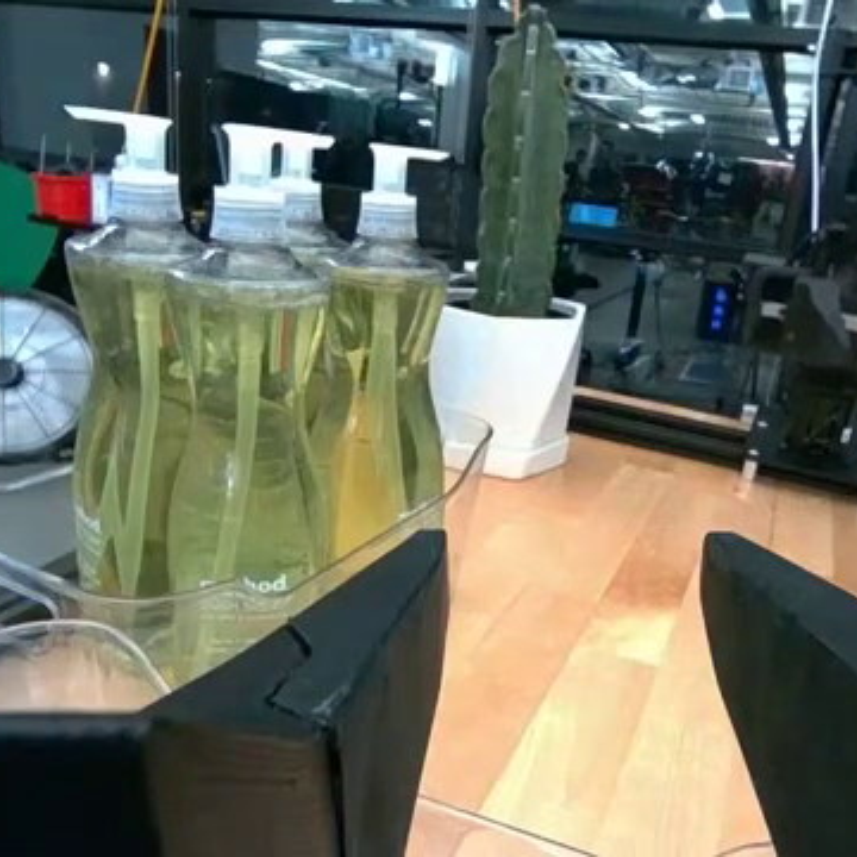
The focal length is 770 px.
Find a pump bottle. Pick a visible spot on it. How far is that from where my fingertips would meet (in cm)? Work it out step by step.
Where the fingertips would meet: at (581, 570), depth ≈ 11.0 cm
Pump bottle: at (134, 420), depth ≈ 33.3 cm
Ahead = object depth - fingertip depth = 33.3 - 11.0 = 22.3 cm
Right of the fingertips ≈ -17.3 cm
Down from the fingertips ≈ -2.6 cm
Straight-line distance = √(ahead² + right² + down²) = √(22.3² + (-17.3)² + (-2.6)²) = 28.3 cm
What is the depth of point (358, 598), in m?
0.083
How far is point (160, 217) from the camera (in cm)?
32.4
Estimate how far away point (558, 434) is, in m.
0.690
